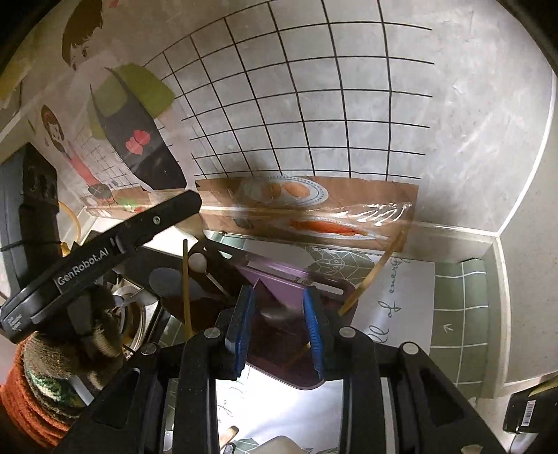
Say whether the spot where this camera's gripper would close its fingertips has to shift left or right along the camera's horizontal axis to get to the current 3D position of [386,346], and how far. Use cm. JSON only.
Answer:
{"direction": "right", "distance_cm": 4.2}

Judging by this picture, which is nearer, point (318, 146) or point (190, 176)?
point (318, 146)

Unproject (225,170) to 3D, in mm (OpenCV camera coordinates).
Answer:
(-70, -89, 271)

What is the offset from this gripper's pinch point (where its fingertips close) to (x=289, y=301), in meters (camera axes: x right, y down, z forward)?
(0.010, 0.027, 0.076)

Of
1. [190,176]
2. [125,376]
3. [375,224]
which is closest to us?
[125,376]

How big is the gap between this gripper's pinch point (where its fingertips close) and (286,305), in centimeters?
8.9

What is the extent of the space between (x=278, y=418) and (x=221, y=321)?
8.29 inches

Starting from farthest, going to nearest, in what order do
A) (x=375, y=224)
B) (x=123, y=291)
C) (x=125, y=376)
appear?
(x=123, y=291), (x=375, y=224), (x=125, y=376)

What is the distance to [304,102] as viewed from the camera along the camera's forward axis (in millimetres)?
164

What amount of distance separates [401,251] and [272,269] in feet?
0.606

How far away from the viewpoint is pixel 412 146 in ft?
0.520

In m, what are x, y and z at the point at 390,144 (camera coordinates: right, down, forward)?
(0.105, -0.087, 0.168)

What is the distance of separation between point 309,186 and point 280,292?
0.421 feet

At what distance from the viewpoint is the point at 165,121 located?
0.724ft

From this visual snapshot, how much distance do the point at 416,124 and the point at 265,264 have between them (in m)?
0.194

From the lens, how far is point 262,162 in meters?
0.242

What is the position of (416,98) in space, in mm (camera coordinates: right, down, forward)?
(113, -113, 120)

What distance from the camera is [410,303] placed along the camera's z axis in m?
0.228

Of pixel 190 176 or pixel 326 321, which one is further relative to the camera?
pixel 190 176

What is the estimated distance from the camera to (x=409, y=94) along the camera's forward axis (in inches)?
4.74

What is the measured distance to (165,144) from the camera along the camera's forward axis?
258mm

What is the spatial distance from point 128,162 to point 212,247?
0.907 ft

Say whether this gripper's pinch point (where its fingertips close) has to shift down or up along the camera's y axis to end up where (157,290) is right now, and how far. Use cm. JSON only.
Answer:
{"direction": "down", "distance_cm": 2.2}

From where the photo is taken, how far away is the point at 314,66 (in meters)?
0.132

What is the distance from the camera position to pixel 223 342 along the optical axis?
0.241 ft

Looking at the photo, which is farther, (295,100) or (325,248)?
(325,248)

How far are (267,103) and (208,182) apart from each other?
0.168 metres
